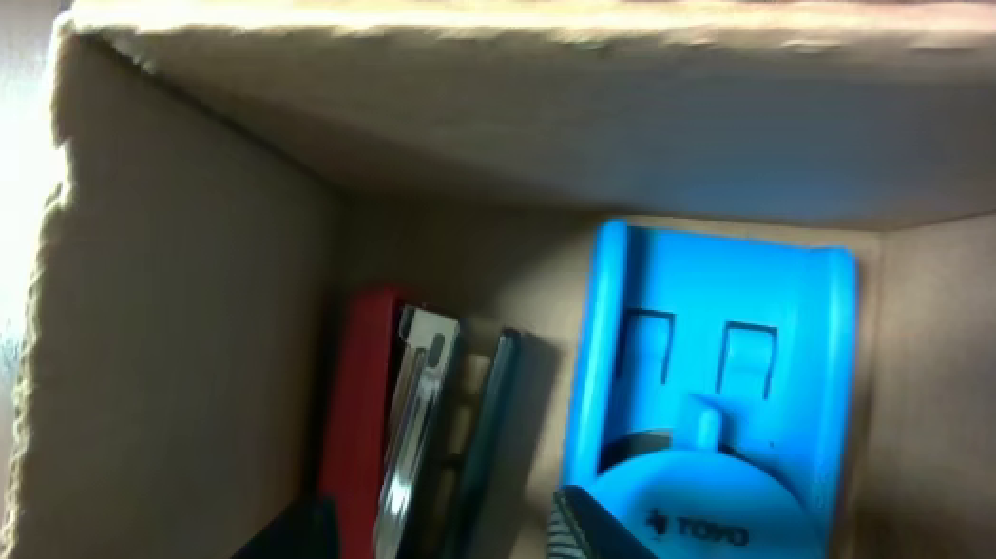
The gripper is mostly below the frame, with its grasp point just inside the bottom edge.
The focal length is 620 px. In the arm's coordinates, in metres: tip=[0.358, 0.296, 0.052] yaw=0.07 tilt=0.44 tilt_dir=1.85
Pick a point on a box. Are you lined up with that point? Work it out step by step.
Box: at (320, 147)
Spot straight below the gripper: (459, 457)
Gap right in the image: about -0.021 m
Gap up in the image: about 0.062 m
Image right, in the arm's axes = (cos(yaw), sin(yaw)) = (cos(0.07), sin(0.07)) = (0.998, 0.070)
Image up, in the arm's axes = (-sin(yaw), cos(yaw)) = (-0.070, 0.998)
Move = gap right * image right + gap up * image up = -0.021 * (0.998, 0.070) + 0.062 * (-0.070, 0.998) = (-0.025, 0.060) m
New position = tip + move = (0.358, 0.296) + (-0.025, 0.060) = (0.333, 0.356) m
Length of the move = sqrt((-0.025)^2 + 0.060^2) = 0.065 m
Lined up (within 0.02 m)? 0.065 >= 0.02, so no
